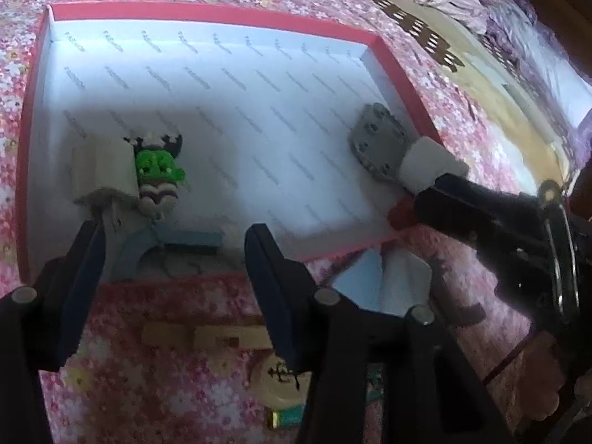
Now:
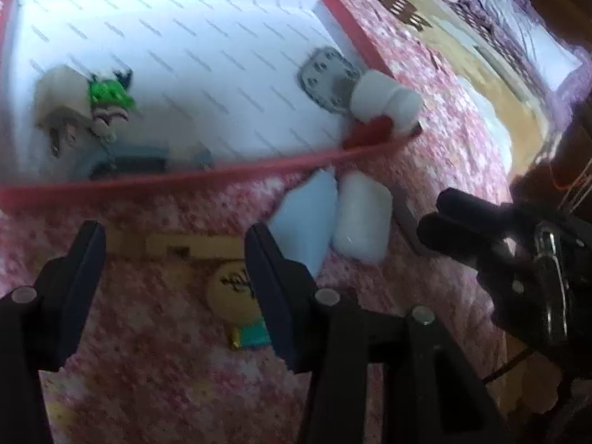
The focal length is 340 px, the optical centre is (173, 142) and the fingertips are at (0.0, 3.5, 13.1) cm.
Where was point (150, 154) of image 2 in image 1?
[202, 241]
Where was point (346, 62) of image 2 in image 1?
[395, 121]
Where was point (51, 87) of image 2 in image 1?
[94, 155]
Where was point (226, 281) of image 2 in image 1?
[273, 372]
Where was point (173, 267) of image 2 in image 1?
[219, 356]
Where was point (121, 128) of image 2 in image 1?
[170, 207]
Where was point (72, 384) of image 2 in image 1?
out of view
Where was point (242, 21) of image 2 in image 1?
[292, 72]
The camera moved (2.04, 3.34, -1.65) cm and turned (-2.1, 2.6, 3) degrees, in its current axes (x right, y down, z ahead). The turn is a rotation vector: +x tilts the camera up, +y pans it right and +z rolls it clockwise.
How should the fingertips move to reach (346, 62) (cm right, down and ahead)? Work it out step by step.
Match in image 1: (395, 121)
Lens distortion: too large to triangulate
Depth by eye ~ 26.1 cm
Right of the camera ~ 15.0 cm
Down from the camera ~ -7.0 cm
From the fingertips = (right, down, depth) - fingertips = (15.0, -7.0, 26.1) - (0.0, 3.5, 13.1) = (15.0, -10.5, 13.0) cm
Between the fingers? no
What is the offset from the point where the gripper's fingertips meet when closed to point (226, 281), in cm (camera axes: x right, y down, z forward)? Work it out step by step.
Match in image 1: (273, 372)
Lens distortion: too large to triangulate
Depth by eye ~ 14.5 cm
Right of the camera ~ 2.5 cm
Down from the camera ~ 6.4 cm
From the fingertips = (right, down, depth) - fingertips = (2.5, 6.4, 14.5) - (0.0, 3.5, 13.1) = (2.5, 2.9, 1.4) cm
Between the fingers? no
